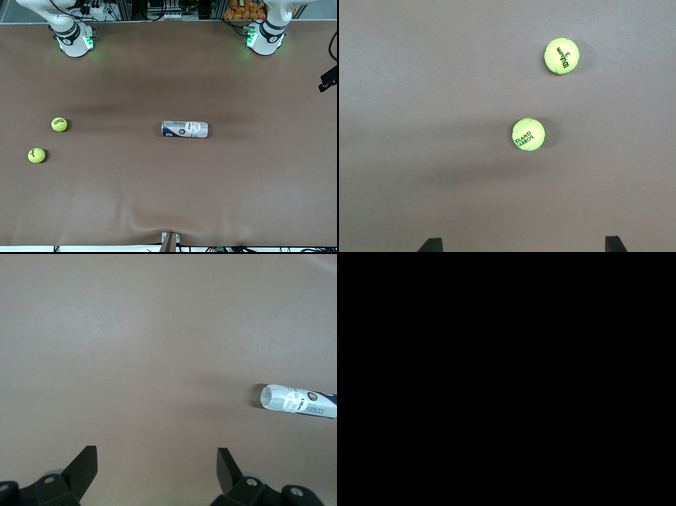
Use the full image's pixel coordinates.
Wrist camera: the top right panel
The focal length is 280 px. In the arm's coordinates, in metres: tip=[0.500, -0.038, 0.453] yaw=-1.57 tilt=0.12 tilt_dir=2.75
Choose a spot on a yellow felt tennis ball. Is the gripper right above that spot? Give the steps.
Yellow felt tennis ball: pixel (528, 134)
Going straight down, the gripper lands at: (545, 121)
Gap right in the image: about -0.033 m
Gap up in the image: about -0.017 m
Image right, in the arm's axes = (cos(yaw), sin(yaw)) = (cos(-1.57), sin(-1.57)) = (0.001, -1.000)
Image up, in the arm's axes = (-sin(yaw), cos(yaw)) = (1.000, 0.001)
Move = gap right * image right + gap up * image up = -0.033 * (0.001, -1.000) + (-0.017) * (1.000, 0.001) = (-0.017, 0.033) m
New position = tip + move = (0.500, -0.038) + (-0.017, 0.033) = (0.483, -0.005) m
Length of the move = sqrt((-0.017)^2 + 0.033^2) = 0.037 m
Lined up (within 0.02 m)? 0.037 >= 0.02, so no
